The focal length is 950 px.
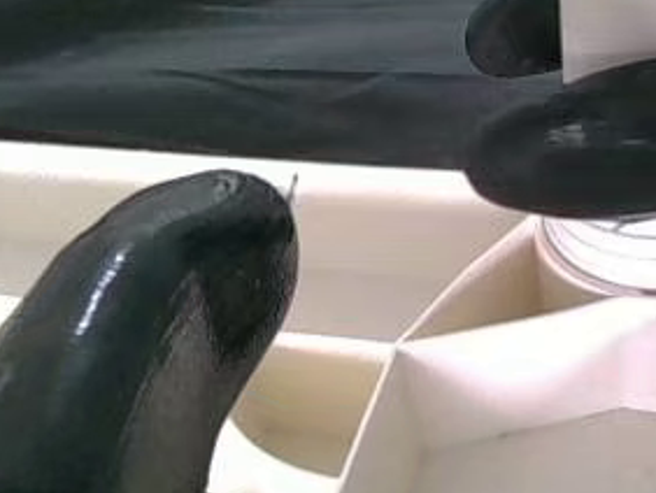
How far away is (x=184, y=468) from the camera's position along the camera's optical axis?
0.078m

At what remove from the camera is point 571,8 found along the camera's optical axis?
6.27 inches

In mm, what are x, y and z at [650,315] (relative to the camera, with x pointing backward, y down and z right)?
(-183, 14, 64)

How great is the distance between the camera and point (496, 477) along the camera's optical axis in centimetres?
19.6

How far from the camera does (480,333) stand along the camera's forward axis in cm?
19.0

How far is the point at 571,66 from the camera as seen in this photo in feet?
0.548

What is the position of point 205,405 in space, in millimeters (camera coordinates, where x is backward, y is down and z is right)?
(-83, 13, -10)

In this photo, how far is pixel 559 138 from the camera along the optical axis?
151mm

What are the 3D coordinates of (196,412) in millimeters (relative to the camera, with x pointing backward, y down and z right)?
(-80, 13, -10)

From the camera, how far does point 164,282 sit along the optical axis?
0.074 meters

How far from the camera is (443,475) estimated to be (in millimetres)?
200

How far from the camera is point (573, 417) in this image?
0.200m
